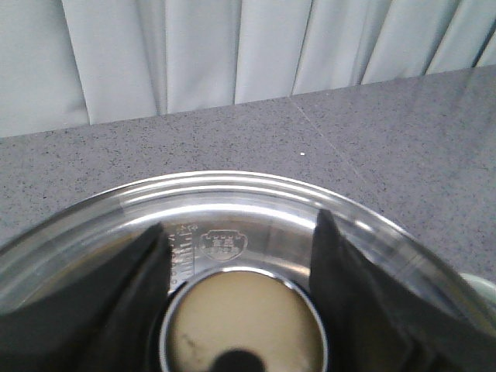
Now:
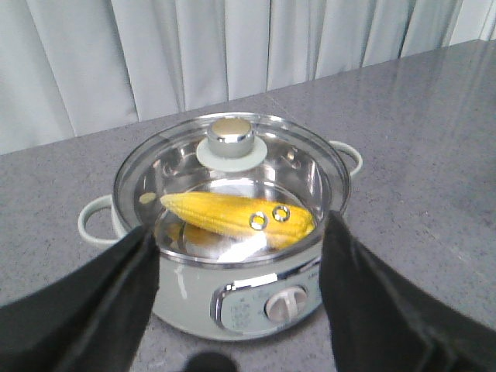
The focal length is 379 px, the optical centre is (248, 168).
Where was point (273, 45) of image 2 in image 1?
[314, 28]
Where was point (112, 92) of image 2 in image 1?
[43, 75]
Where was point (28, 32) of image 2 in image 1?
out of view
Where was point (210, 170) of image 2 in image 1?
out of view
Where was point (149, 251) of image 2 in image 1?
on the gripper
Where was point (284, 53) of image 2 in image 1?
[326, 42]
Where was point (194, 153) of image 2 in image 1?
hidden
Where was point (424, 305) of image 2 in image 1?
on the gripper
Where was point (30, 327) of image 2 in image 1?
on the gripper
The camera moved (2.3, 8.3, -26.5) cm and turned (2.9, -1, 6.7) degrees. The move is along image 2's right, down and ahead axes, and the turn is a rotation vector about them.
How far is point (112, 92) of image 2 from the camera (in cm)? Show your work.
Same point in image 1: (43, 75)
Lens distortion: small
Without the rotation = (43, 75) rotated by (-2.9, 1, -6.7) degrees = (45, 119)
Shift in x = 45 − 112 = -67 px
Pixels from centre = 45 − 248 = -203 px
Depth = (focal length × move right − pixels from centre × move ahead) / shift = (379 × 2.3 − (-203) × (-26.5)) / (-67) = (871.7 − 5379.5) / (-67) = -4507.8 / (-67) = 67.3 cm
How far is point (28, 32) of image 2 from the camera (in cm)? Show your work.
Same point in image 1: out of view, so can't triangulate
Depth ≈ 56.0 cm
